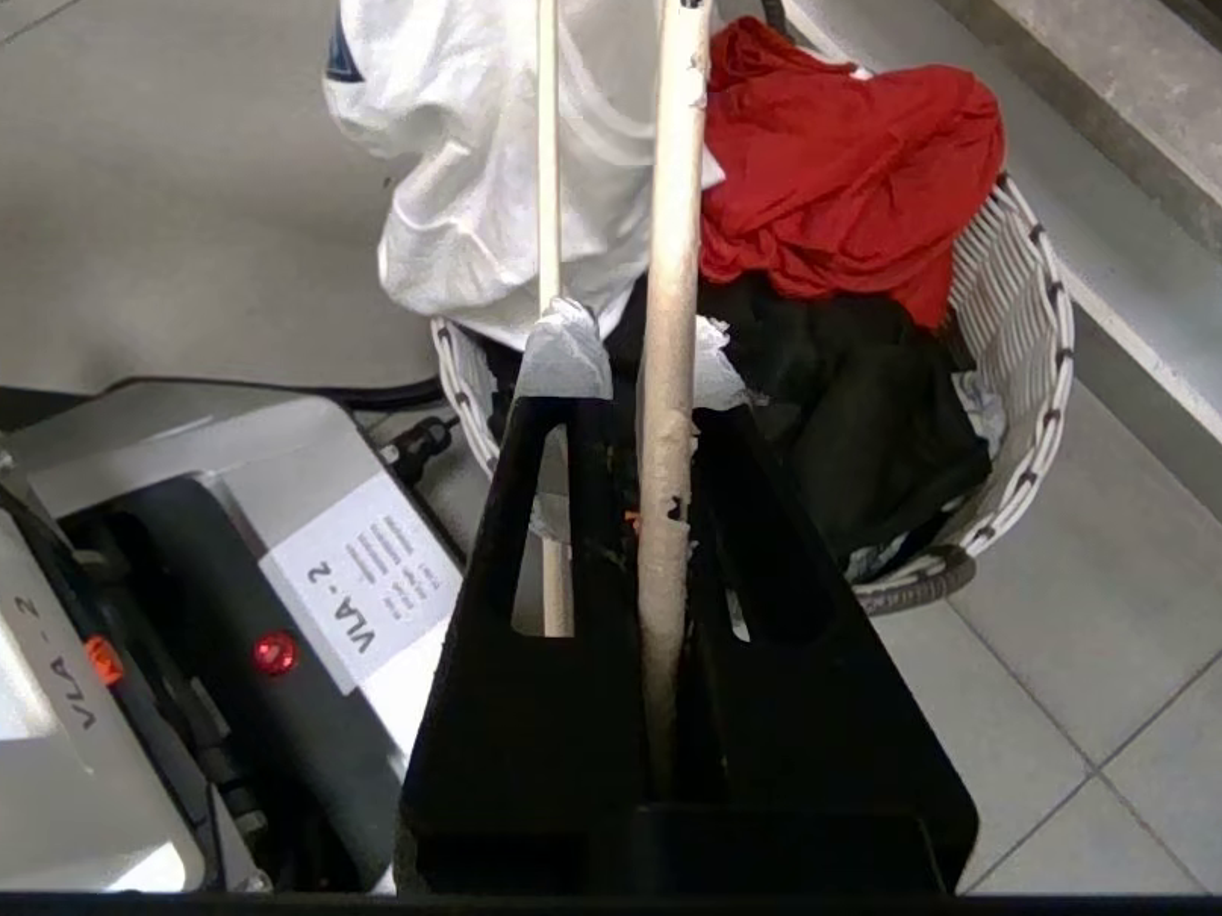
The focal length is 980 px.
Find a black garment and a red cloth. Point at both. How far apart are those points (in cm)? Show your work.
Black garment: at (860, 414), depth ≈ 55.8 cm
Red cloth: at (860, 161), depth ≈ 56.1 cm
Offset across the image ≈ 14.5 cm
Depth offset = 56.1 - 55.8 = 0.3 cm
Total distance = √(offset across the image² + depth offset²) = √(14.5² + 0.3²) = 14.5 cm
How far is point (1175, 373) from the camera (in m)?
0.803
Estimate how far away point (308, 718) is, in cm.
60.0
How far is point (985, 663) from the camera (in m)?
0.813
